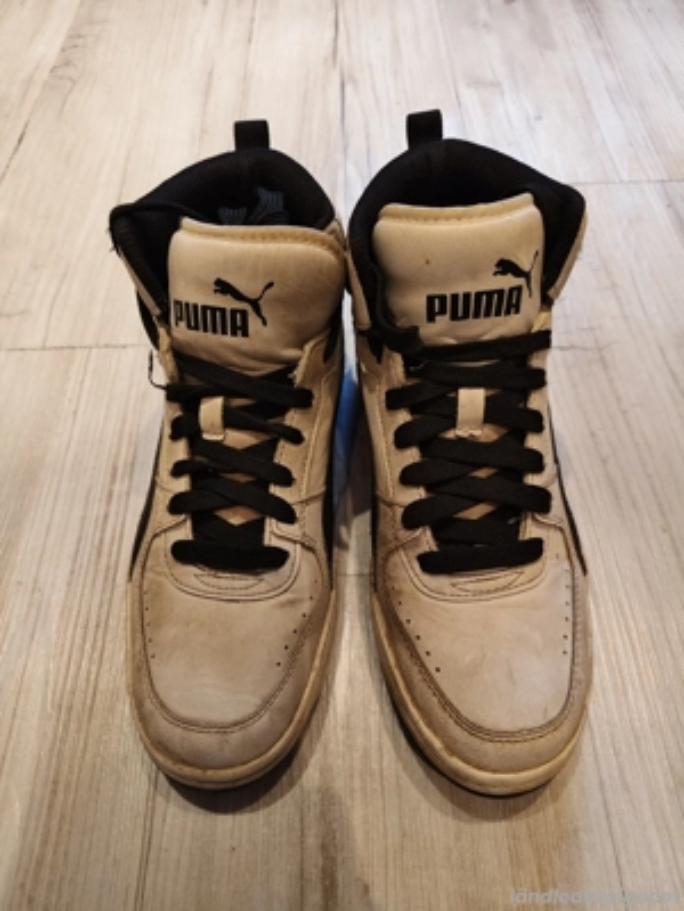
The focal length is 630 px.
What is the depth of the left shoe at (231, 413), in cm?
31.7
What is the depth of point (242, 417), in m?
0.262
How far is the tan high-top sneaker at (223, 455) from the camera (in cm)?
31.7
